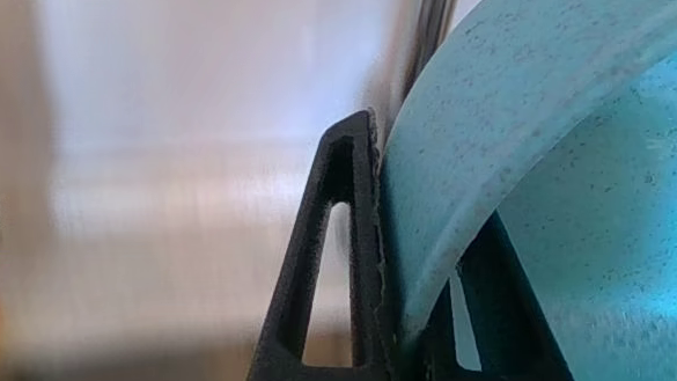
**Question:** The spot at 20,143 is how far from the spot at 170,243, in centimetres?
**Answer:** Looks like 11.4 centimetres.

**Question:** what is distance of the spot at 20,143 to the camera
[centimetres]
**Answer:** About 46.8 centimetres from the camera.

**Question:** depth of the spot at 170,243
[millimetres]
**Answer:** Somewhere near 490 millimetres.

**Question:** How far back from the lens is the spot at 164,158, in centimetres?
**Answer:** 49.5 centimetres.

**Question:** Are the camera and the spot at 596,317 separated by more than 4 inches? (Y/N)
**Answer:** Y.

